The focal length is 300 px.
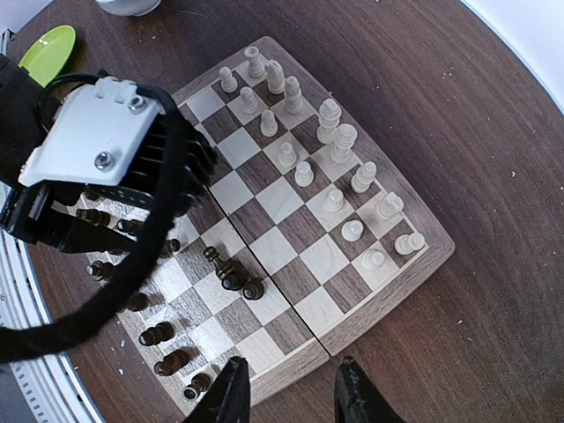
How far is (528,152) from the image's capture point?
0.270 metres

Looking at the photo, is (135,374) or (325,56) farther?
(325,56)

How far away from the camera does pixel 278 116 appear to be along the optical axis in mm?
266

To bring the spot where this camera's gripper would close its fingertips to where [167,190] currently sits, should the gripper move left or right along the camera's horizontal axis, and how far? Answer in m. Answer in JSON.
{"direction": "left", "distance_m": 0.031}

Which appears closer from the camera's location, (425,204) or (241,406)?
(241,406)

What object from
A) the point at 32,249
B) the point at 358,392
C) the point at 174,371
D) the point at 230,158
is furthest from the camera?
the point at 32,249

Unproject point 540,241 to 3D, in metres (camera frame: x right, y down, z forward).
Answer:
(0.284, 0.037, 0.249)

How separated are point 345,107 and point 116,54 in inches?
12.53

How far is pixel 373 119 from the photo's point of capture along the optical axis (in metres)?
0.286

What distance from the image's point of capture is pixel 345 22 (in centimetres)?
31.6

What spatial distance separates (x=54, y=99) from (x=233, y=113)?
0.173 metres

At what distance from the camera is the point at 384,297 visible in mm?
228

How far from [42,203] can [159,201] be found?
9.8 centimetres

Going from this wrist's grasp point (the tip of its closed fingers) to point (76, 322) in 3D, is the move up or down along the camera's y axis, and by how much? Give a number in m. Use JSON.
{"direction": "up", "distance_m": 0.032}

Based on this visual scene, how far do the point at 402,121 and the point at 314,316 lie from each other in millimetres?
209

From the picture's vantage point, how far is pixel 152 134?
0.099 meters

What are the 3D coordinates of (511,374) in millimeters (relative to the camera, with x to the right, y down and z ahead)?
(242, 177, 223)

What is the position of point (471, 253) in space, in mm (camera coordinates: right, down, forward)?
(182, 44, 254)

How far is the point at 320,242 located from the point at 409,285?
0.083 meters

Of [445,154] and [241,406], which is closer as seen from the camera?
[241,406]

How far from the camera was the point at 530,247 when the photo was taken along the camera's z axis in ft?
0.817

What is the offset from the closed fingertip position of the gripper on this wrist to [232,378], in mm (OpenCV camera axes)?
(-17, -6, -16)

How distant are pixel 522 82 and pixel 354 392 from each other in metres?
0.430

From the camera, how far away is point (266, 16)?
1.064ft

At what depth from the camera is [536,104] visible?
28.2cm

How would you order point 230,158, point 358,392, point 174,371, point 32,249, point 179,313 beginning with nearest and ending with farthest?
1. point 358,392
2. point 174,371
3. point 179,313
4. point 230,158
5. point 32,249

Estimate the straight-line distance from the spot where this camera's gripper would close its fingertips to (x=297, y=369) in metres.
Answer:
0.149
